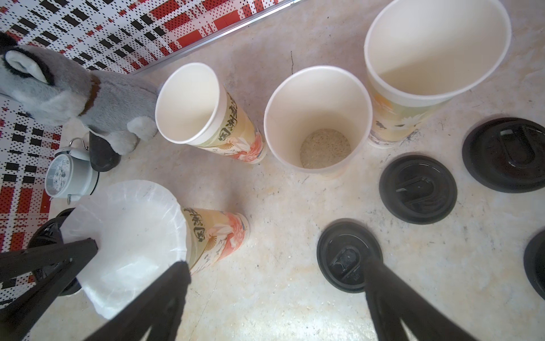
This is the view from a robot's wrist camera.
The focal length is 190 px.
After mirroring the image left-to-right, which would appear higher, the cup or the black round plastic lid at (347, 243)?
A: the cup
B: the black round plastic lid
A
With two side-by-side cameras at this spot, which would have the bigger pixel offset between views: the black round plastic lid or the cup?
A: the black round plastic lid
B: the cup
B
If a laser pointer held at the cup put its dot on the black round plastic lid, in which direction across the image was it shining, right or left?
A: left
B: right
A
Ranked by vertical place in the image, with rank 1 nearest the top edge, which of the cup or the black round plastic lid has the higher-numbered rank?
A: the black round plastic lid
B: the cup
A
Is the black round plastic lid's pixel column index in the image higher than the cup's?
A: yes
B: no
B
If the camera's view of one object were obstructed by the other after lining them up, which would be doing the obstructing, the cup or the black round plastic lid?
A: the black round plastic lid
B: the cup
B
